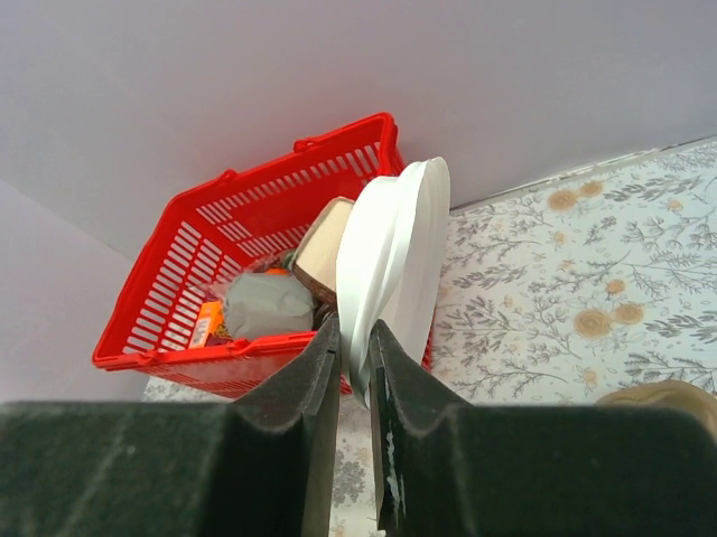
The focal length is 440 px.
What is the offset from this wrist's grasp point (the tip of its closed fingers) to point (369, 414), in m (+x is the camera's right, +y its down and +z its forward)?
(0.016, 0.178, 0.466)

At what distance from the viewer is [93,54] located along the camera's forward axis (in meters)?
0.60

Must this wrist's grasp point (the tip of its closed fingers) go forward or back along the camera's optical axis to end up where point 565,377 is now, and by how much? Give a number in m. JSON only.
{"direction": "forward", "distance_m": 0.357}

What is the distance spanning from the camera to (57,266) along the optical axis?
87.5 cm

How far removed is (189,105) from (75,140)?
9.48 inches

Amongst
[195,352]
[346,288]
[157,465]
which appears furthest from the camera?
[195,352]

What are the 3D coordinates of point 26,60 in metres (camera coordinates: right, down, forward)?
(-0.474, -0.303, 0.621)

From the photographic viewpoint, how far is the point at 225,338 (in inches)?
27.83

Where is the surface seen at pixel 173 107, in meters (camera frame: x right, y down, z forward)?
(-0.279, -0.249, 0.657)

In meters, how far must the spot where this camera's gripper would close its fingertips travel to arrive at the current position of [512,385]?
0.44

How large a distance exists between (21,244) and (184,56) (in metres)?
0.53

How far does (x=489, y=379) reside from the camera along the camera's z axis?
55.2cm

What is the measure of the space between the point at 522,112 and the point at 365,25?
0.781 feet

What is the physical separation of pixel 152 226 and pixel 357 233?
880mm

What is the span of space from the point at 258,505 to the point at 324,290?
48.5 centimetres

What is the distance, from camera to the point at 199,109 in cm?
65.3

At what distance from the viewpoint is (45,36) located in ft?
1.92

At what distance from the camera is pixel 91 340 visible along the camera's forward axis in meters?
0.90

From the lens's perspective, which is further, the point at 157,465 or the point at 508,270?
the point at 508,270

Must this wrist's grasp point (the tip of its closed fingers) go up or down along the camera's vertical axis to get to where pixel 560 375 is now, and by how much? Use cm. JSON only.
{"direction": "down", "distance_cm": 10.0}

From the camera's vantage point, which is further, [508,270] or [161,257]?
[161,257]

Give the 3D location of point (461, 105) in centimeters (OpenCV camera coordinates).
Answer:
(13.9, -22.8, 59.6)

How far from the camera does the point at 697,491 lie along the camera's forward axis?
0.03 meters

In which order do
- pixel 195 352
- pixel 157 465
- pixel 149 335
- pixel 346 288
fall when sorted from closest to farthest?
pixel 157 465
pixel 346 288
pixel 195 352
pixel 149 335

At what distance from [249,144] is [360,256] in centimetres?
62.2

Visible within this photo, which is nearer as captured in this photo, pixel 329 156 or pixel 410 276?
pixel 410 276

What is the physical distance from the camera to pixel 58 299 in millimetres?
864
